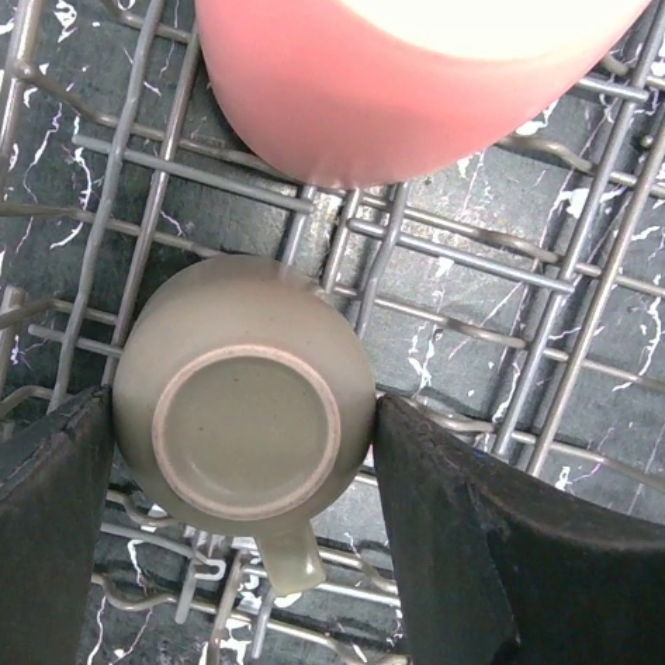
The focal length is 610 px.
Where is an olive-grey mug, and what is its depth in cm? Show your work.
Position in the image: (243, 428)
Opposite edges: (138, 321), (351, 482)
Size in pixels = √((351 - 138)² + (482 - 321)²) = 267 px
Real size ≈ 6.0 cm
Depth = focal length · real size / size in pixels = 610 · 6.0 / 267 = 13.7 cm
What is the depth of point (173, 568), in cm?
21.1
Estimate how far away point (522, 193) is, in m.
0.19
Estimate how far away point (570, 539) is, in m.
0.06
